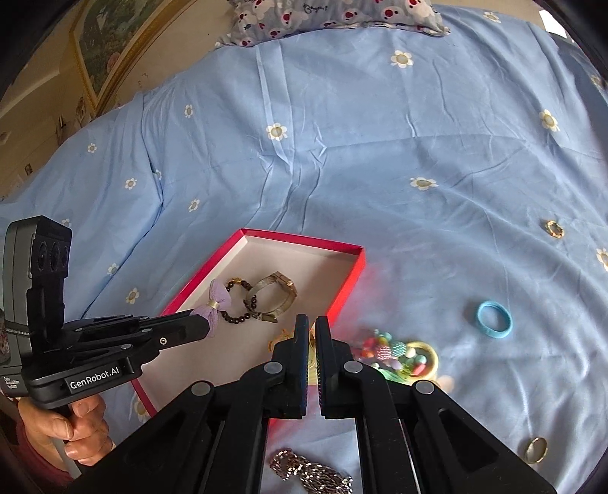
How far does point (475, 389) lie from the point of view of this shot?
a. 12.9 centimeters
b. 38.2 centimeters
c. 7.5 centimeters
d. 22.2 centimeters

a

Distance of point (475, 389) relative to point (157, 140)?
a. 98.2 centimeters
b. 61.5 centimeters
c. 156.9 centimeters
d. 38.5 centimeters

a

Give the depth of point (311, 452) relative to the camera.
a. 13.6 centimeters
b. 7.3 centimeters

a

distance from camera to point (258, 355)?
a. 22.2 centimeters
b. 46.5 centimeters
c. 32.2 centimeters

a

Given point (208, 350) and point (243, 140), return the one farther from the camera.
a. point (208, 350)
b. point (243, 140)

b

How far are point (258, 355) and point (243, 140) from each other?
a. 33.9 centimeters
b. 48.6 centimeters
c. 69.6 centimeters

b

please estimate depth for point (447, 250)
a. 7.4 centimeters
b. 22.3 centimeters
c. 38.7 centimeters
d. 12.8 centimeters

b

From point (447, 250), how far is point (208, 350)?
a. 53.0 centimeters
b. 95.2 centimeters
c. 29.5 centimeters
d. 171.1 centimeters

c

